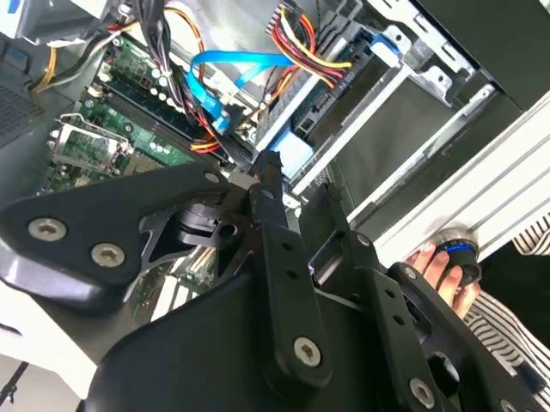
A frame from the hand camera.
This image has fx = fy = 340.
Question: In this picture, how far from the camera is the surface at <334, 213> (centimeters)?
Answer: Depth: 13.3 cm.

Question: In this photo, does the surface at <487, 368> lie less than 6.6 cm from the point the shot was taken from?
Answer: No

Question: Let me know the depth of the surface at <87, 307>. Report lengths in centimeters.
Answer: Depth: 6.3 cm.

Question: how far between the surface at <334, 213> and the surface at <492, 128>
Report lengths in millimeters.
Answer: Around 132 mm.

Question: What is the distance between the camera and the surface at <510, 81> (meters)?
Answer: It's about 0.182 m away.

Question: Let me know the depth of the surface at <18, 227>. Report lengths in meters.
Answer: Estimated at 0.062 m.

